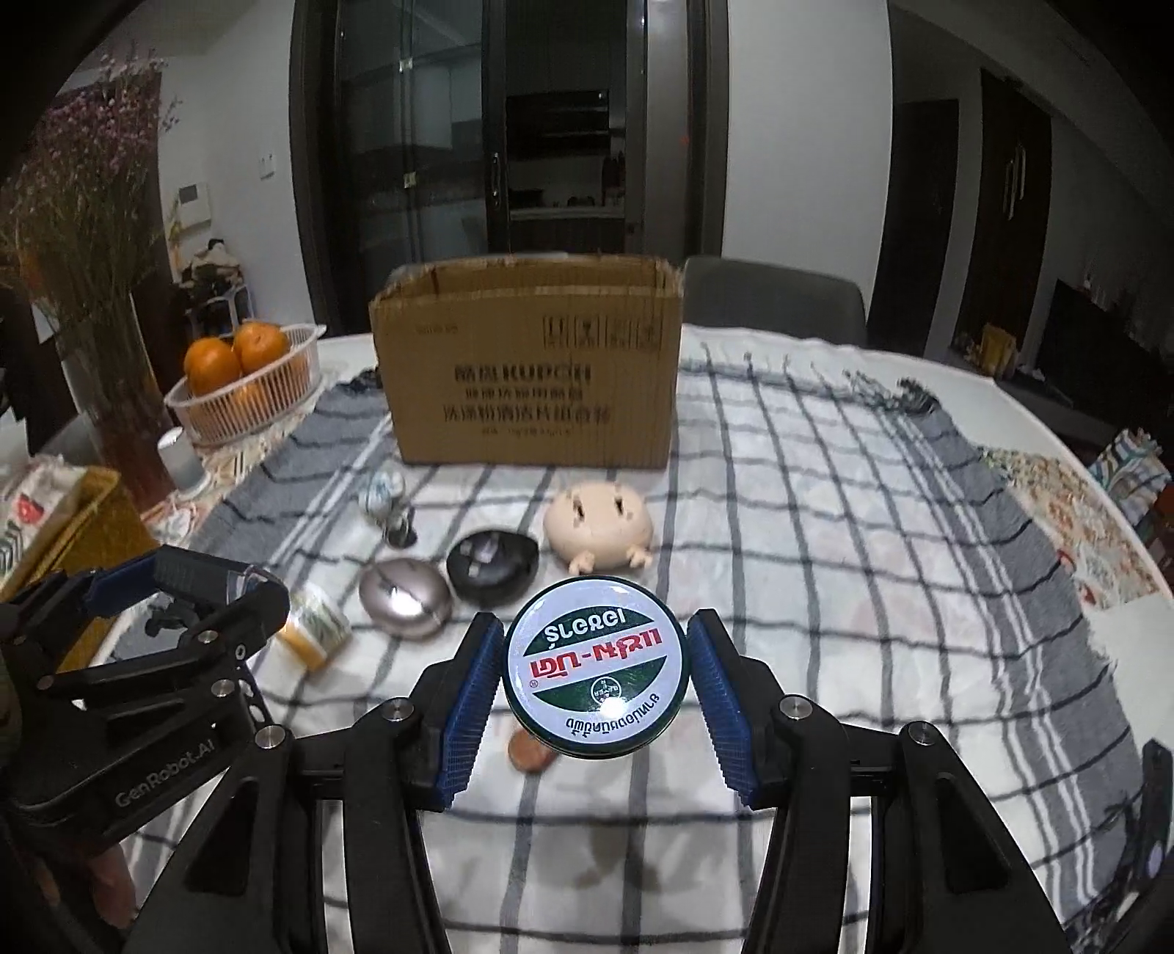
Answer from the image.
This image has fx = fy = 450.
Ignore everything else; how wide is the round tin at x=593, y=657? 0.046 m
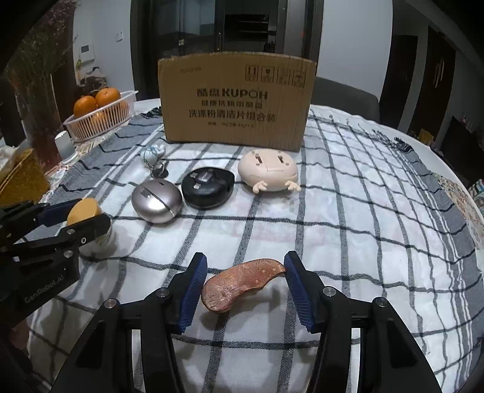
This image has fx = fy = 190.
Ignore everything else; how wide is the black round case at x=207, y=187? 0.054 m
